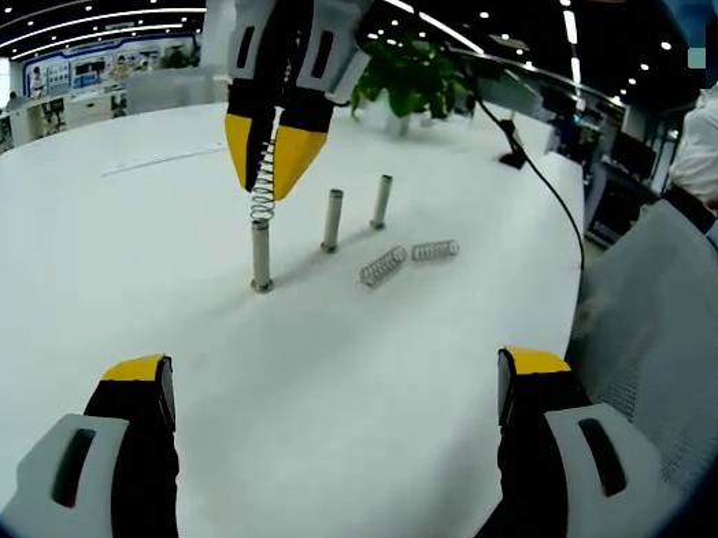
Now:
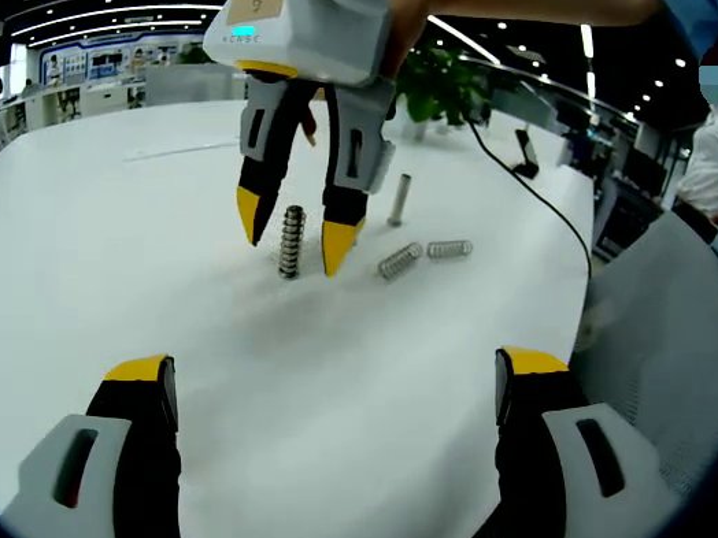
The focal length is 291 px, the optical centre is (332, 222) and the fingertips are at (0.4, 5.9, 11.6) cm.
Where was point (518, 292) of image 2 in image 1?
[508, 290]
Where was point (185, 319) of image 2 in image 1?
[176, 326]
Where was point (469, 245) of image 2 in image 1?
[455, 245]
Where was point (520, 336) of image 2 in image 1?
[512, 335]
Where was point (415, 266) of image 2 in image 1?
[400, 271]
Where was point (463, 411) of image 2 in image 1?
[460, 411]
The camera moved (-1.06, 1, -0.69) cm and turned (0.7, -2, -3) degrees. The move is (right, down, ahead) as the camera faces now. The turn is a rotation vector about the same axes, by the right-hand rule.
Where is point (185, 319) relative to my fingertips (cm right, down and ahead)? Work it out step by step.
In image 1: (176, 326)
Lens distortion: too large to triangulate
Depth by eye ≈ 16.9 cm
Right of the camera ≈ -9.8 cm
Down from the camera ≈ 6.5 cm
From the fingertips = (right, down, depth) − fingertips = (-9.8, 6.5, 16.9) − (0.4, 5.9, 11.6) = (-10.2, 0.6, 5.3) cm
If I closed now, would that point be between the fingertips? no
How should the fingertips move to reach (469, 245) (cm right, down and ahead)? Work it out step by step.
In image 1: (455, 245)
Lens distortion: small
Corrected for the turn = (455, 245) rotated by (-0.7, 2, 3) degrees = (466, 256)
Parallax in y = 256 − 245 = 11 px
Pixels from centre = 256 − 222 = 34 px
Depth = (focal length × move down − pixels from centre × move ahead) / parallax = (291 × 1 − 34 × (-0.69)) / 11 = (291 − (-23.46)) / 11 = 314.46 / 11 = 28.6 cm
Right of the camera ≈ 14.7 cm
Down from the camera ≈ 2.5 cm
From the fingertips = (right, down, depth) − fingertips = (14.7, 2.5, 28.6) − (0.4, 5.9, 11.6) = (14.3, -3.4, 17.0) cm
If I closed now, would that point be between the fingertips? no
